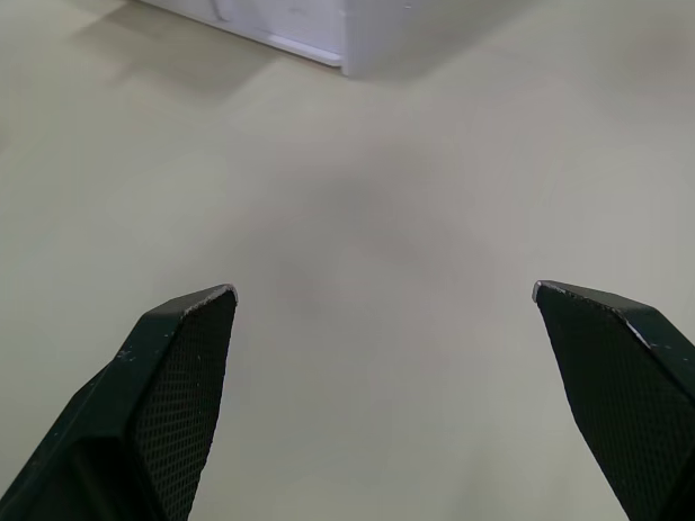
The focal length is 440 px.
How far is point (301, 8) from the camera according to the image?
29.1 centimetres

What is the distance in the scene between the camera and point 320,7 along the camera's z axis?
0.280m

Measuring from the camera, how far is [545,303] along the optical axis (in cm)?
9.8

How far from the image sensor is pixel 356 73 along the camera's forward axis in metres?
0.311

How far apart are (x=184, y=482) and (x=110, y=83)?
33.6cm

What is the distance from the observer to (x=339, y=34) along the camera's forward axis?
0.286 metres

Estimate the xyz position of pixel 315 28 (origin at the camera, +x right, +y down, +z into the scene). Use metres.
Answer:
(-0.021, -0.155, 0.295)

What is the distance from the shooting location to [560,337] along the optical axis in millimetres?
92

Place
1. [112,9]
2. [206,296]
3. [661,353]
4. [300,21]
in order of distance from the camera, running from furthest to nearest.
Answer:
[112,9], [300,21], [206,296], [661,353]

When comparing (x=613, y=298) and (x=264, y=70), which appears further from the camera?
(x=264, y=70)

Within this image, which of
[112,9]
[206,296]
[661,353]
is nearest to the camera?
[661,353]

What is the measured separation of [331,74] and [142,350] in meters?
0.287

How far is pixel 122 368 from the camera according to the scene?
6.3 cm

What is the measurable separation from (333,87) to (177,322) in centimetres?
26.9

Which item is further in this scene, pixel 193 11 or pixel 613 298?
pixel 193 11

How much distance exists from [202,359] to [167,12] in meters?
0.392

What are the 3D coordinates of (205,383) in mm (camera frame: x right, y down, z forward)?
(-26, 22, 80)

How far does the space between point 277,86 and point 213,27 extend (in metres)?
0.101

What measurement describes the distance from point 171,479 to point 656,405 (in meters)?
0.072

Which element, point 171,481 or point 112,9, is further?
point 112,9

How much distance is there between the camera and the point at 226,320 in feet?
0.321

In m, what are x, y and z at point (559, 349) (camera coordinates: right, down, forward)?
(0.044, 0.019, 0.093)

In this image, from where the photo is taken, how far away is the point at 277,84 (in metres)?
0.312
